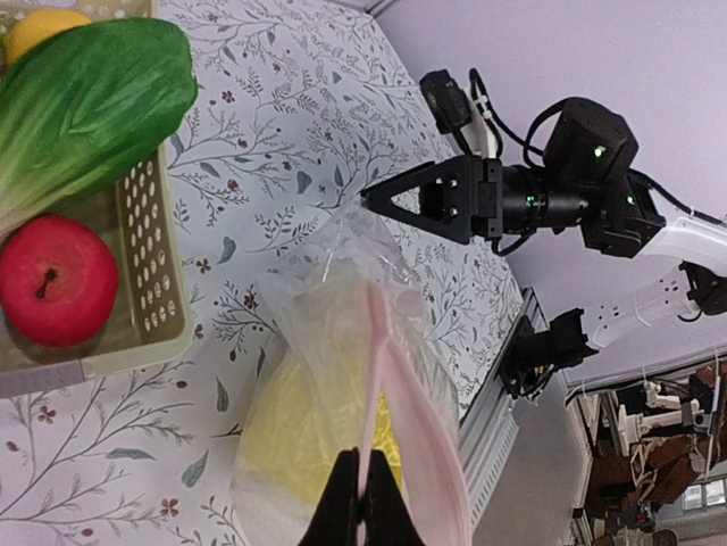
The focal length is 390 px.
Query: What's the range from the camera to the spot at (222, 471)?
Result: 24.8 cm
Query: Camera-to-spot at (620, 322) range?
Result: 50.1 cm
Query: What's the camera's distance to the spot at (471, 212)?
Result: 27.7 cm
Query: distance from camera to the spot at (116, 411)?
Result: 21.1 cm
